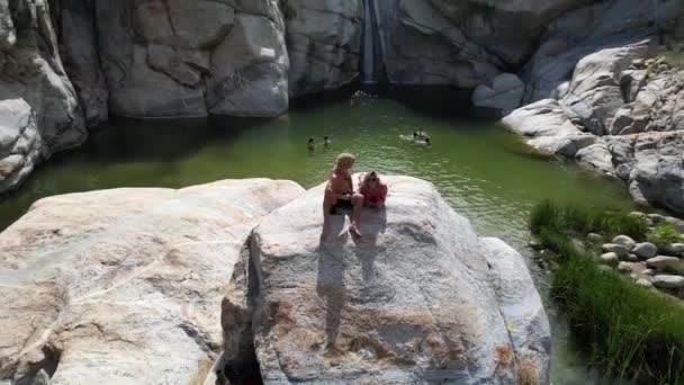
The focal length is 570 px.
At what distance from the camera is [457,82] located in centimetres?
3484

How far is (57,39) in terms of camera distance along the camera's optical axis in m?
23.3

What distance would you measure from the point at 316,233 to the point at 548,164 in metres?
15.9

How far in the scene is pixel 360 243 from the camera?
7.01 m

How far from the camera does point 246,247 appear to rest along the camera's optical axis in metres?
7.80

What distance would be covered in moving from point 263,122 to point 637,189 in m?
15.4

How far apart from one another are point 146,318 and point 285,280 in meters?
2.58

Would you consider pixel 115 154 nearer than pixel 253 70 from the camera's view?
Yes

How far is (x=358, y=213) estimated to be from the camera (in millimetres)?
7191

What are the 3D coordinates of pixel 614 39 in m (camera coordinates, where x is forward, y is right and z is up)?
(26.38, 12.63, 7.06)

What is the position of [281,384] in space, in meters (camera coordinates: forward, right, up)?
(6.03, -0.64, -2.03)

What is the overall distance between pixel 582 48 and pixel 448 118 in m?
7.51

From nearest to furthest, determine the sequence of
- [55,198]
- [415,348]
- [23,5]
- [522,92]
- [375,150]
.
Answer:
[415,348]
[55,198]
[23,5]
[375,150]
[522,92]

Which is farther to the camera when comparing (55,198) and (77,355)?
(55,198)

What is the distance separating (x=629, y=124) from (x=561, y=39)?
11514mm

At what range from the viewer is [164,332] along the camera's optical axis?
7.84m

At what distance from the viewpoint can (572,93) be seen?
24.9 m

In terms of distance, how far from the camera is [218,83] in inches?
1049

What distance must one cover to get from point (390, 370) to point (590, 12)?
2912cm

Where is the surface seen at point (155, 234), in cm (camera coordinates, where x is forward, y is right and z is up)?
(980, -320, -73)

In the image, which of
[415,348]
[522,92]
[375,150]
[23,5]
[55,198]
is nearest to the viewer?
[415,348]

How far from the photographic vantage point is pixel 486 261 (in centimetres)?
805

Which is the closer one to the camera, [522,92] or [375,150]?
[375,150]
